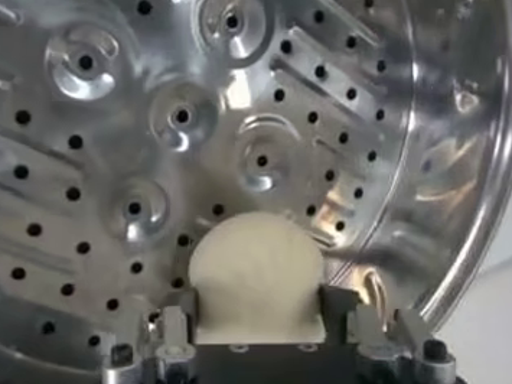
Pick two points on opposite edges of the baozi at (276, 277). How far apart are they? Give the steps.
Real span ≈ 6.7 cm
Opposite edges: (190, 281), (324, 276)
Span in pixels = √((324 - 190)² + (281 - 276)²) = 134 px
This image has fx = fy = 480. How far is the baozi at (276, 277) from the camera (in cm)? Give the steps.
Depth = focal length × real span / span in pixels = 480 × 6.7 / 134 = 24.0 cm
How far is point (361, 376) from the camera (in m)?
0.152
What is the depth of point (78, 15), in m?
0.206
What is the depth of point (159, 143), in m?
0.235
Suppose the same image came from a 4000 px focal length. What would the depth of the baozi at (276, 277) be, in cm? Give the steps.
Depth = focal length × real span / span in pixels = 4000 × 6.7 / 134 = 200.0 cm
